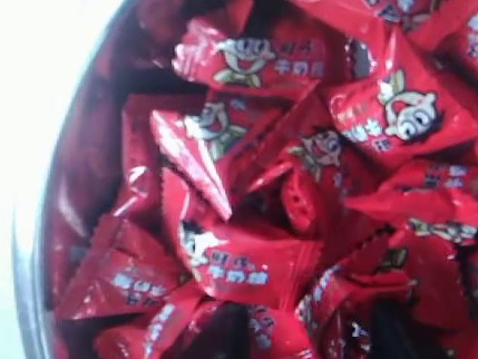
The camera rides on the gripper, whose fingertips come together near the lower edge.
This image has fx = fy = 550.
**how far left or right do the fingers have to go to be in line with the red candies at (406, 109)
I need it in inches.**
Approximately 0.8 inches to the right.

**What's the range from the camera to the red candies at (406, 109)? I need it in inches.**
Roughly 4.5 inches from the viewpoint.

**Vertical misalignment, gripper frame, to the red candies at (406, 109): how much and which way? I need it in inches.**
Shift 1.9 inches up to line up.

